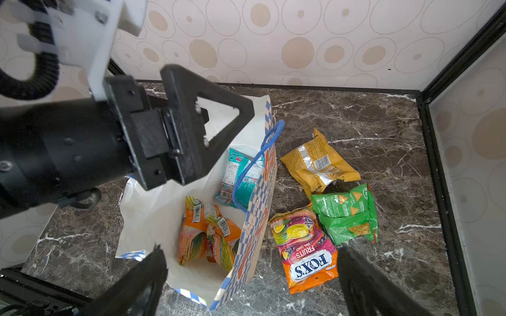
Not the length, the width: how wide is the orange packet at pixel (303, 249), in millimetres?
approximately 120 mm
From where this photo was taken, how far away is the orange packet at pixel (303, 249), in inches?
approximately 16.1 in
